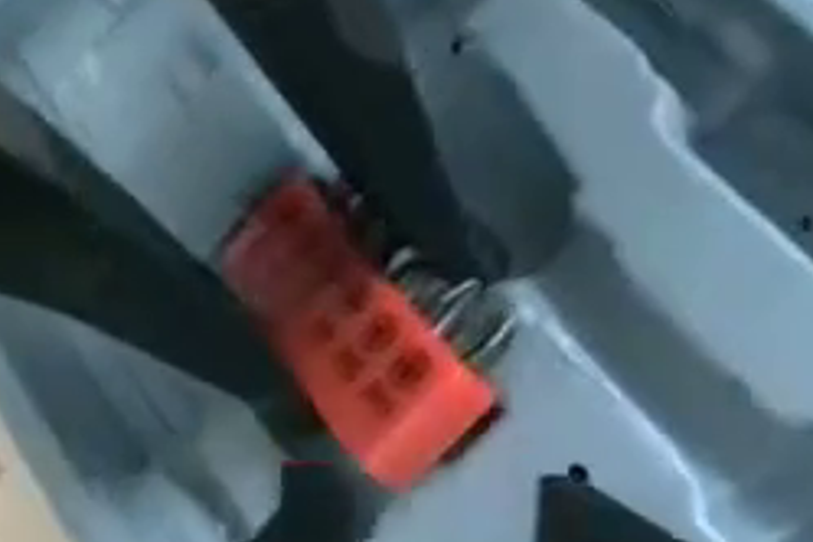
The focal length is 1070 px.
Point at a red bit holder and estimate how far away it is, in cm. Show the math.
Position in the image: (406, 403)
Edge pixels: (297, 379), (398, 291)
Span in the image = sqrt((398 - 297)**2 + (379 - 291)**2) = 134 px
Actual span ~ 1.8 cm
Depth = focal length * actual span / span in the image = 1070 * 1.8 / 134 = 14.4 cm
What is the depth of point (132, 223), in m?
0.13
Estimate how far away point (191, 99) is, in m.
0.18
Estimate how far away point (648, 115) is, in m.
0.14
